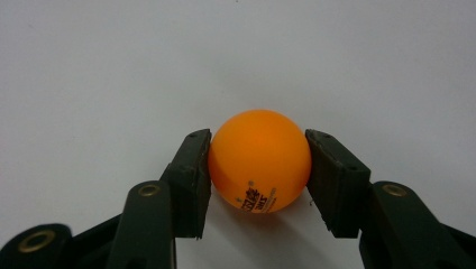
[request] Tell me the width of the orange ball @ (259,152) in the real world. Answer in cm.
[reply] 3.3 cm
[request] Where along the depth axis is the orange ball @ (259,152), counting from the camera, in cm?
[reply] 6.9 cm
